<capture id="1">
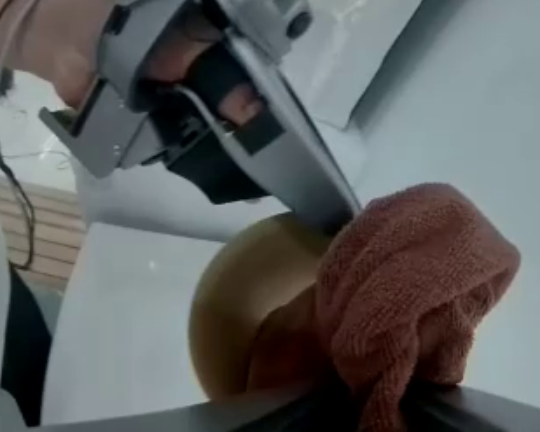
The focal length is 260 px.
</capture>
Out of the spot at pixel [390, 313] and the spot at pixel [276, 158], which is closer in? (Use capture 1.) The spot at pixel [390, 313], by the look of it.
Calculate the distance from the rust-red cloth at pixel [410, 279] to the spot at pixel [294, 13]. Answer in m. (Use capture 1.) I'd say 0.146 m.
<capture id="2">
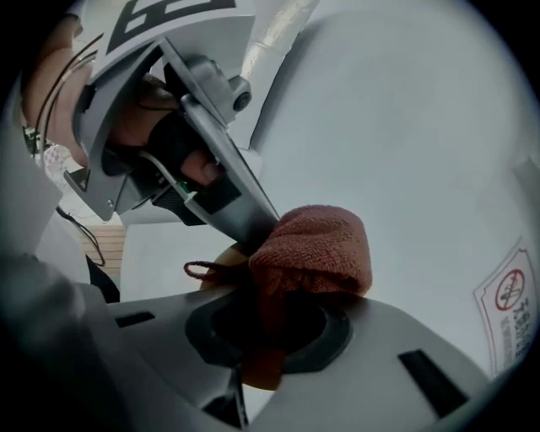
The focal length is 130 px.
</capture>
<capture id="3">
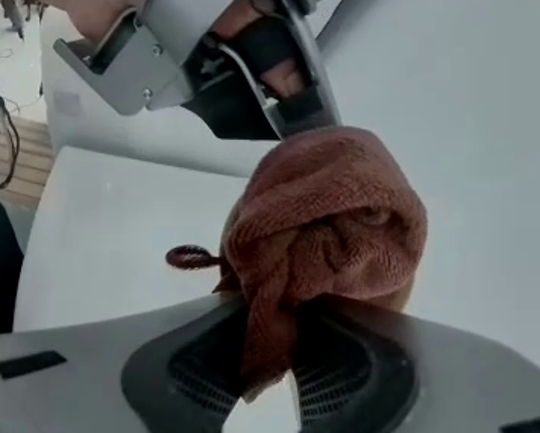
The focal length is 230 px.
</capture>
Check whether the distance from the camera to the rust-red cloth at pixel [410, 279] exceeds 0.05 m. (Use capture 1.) yes
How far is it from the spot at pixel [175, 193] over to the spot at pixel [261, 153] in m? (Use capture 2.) The distance is about 0.420 m.
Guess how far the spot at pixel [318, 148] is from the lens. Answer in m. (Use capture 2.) Depth: 0.272 m.
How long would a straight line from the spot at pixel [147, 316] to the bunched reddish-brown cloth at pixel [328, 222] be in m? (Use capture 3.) I get 0.076 m.
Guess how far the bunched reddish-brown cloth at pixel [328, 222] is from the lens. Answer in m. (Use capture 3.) Roughly 0.092 m.
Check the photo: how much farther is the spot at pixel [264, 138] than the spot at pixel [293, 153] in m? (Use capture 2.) That's about 0.102 m.
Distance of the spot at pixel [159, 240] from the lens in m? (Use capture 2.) 0.302 m or so.
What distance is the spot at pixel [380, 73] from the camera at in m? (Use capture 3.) About 0.294 m from the camera.
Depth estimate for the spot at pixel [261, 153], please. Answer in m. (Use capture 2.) The spot at pixel [261, 153] sits about 0.445 m away.
